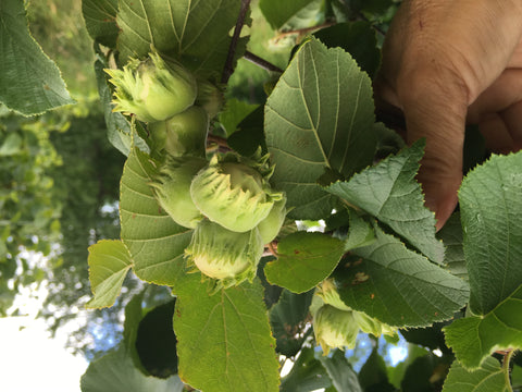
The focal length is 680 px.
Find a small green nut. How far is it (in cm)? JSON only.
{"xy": [235, 192], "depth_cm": 21.2}
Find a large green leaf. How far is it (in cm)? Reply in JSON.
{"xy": [319, 125], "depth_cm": 24.2}
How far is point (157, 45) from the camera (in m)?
0.245
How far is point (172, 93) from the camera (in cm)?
22.9
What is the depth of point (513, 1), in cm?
32.6
